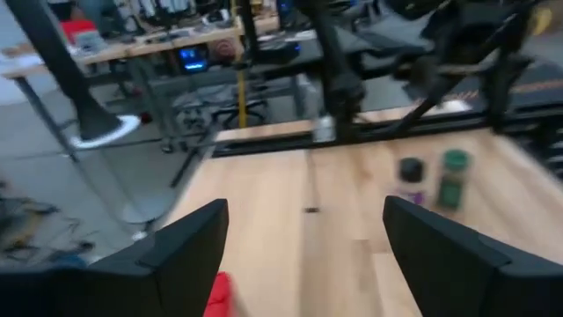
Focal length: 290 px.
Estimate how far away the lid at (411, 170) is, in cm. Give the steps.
Physical size ≈ 4.0 cm
Opposite edges: (411, 158), (411, 182)
Apparent size = 182 - 158 = 24 px
Depth = focal length * physical size / apparent size = 290 * 4.0 / 24 = 48.3 cm
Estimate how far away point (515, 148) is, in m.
0.62
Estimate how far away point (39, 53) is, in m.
1.49
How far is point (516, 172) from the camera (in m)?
0.56
